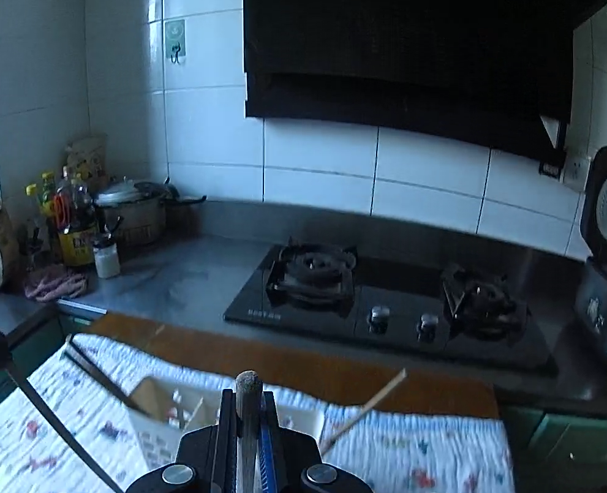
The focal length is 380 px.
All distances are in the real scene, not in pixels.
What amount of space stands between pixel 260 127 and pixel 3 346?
40.50 inches

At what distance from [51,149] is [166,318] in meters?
0.761

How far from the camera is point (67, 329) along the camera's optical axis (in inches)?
31.29

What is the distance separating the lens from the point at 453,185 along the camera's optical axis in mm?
1031

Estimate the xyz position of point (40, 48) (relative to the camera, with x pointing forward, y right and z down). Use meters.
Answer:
(0.865, -0.778, -0.681)

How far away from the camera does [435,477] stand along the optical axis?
409 millimetres

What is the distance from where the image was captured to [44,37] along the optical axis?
86.5 centimetres

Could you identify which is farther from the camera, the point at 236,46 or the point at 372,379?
the point at 236,46

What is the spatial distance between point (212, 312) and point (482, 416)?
0.576m

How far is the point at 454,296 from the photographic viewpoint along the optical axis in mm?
863

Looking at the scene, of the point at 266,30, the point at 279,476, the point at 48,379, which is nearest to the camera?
the point at 279,476

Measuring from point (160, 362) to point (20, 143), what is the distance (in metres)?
0.848

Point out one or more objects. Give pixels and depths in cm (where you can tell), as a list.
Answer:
- gas hob (384,308): 78.2 cm
- pot (133,213): 102.1 cm
- white slotted utensil holder (158,412)
- white printed cloth (415,461): 43.6 cm

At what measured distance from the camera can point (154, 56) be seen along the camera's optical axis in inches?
41.42

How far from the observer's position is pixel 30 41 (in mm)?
815

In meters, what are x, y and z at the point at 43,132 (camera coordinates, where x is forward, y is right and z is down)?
(0.957, -0.797, -0.404)

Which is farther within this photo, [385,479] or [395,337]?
[395,337]

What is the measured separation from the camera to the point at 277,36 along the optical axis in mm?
889
